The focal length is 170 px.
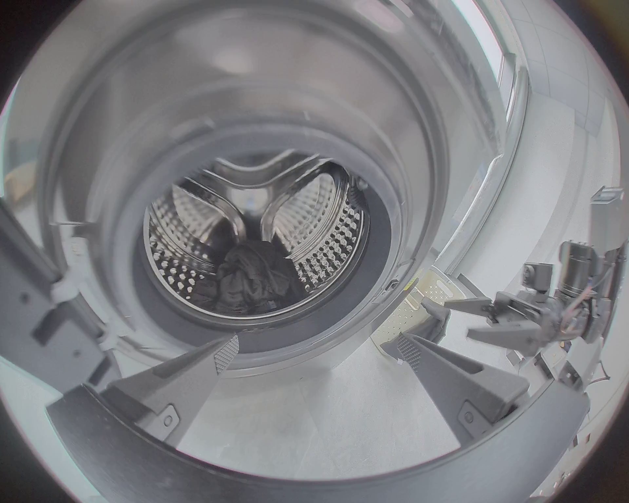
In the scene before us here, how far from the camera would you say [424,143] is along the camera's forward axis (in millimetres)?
121

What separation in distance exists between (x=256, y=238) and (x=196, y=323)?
0.256m

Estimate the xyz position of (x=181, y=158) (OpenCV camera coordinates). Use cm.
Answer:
(-7.0, -4.9, 6.9)

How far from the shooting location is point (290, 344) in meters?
0.275

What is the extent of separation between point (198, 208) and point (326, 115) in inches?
14.83

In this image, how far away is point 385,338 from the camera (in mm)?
656

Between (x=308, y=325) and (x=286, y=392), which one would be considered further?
(x=286, y=392)

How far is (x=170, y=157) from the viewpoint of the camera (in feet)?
0.215

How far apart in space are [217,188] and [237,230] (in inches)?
4.48

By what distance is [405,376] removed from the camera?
59.4cm

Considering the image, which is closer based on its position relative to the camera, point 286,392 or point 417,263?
point 417,263

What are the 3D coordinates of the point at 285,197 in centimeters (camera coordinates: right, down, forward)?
(-6.9, -13.1, 40.4)

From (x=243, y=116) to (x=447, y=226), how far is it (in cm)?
29.6

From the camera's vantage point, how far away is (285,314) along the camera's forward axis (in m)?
0.325

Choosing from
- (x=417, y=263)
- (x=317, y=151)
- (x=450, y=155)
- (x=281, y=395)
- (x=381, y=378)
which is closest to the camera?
(x=317, y=151)

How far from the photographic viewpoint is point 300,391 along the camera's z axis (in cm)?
46.0

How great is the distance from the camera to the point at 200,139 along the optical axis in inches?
2.67

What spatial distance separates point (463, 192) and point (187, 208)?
0.529 metres

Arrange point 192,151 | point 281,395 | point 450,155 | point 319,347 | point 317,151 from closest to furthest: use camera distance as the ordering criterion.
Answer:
point 192,151
point 317,151
point 450,155
point 319,347
point 281,395

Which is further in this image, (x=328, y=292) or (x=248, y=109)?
(x=328, y=292)

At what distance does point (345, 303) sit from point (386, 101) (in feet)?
0.922

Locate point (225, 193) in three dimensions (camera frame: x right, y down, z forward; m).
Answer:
(-0.196, -0.127, 0.340)

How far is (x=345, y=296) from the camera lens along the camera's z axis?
0.294m
